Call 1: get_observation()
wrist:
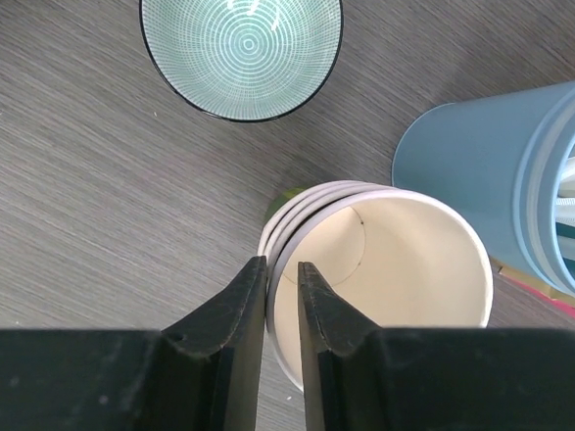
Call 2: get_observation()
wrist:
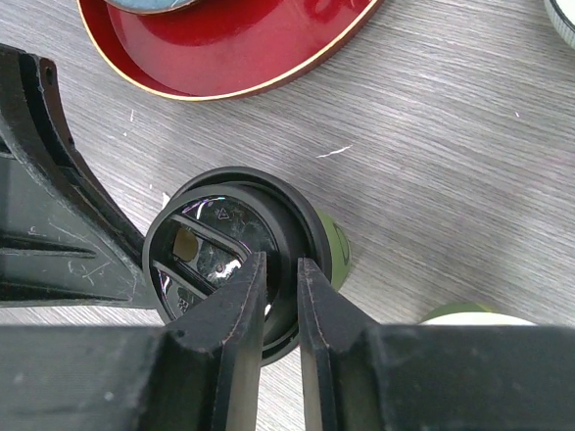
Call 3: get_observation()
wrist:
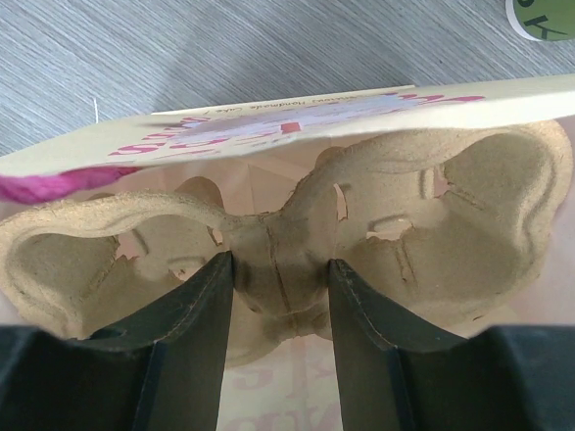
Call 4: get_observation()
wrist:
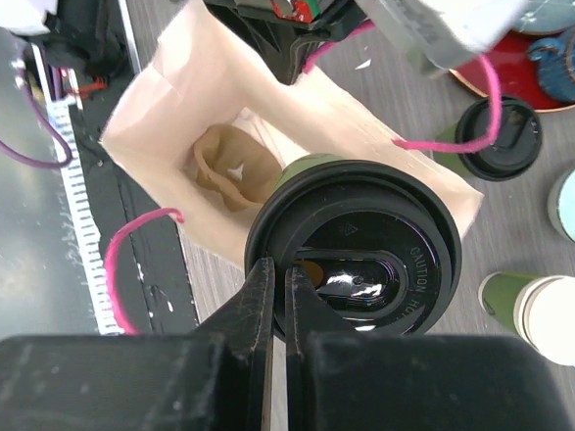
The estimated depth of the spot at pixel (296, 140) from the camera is 18.1 inches.
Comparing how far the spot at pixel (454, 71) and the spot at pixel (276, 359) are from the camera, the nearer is the spot at pixel (276, 359).
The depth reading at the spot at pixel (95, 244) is 19.3 inches.
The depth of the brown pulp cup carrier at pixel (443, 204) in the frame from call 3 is 6.3 inches.
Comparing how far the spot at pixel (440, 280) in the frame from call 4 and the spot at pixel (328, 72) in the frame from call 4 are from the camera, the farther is the spot at pixel (328, 72) in the frame from call 4.
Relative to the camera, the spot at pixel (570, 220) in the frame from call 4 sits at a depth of 19.1 inches.
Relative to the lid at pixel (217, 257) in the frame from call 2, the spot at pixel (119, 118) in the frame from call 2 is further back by 7.1 inches.
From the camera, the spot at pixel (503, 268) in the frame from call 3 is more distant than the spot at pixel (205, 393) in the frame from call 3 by 2.0 inches.
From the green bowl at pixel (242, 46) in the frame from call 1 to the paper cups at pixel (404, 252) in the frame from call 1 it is 6.7 inches.
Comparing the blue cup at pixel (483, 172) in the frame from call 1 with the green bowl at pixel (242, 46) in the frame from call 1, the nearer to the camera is the blue cup.
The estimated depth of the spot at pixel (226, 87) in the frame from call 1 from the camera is 9.9 inches.
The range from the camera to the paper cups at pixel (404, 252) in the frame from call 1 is 7.5 inches.
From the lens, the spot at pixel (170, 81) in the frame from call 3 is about 11.8 inches away.
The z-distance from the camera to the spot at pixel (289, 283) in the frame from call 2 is 5.8 inches.
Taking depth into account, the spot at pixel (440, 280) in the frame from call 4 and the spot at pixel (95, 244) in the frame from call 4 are 18.2 inches apart.
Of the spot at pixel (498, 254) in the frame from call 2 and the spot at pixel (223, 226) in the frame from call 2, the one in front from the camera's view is the spot at pixel (223, 226) in the frame from call 2.
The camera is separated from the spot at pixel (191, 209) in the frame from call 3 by 5.1 inches.
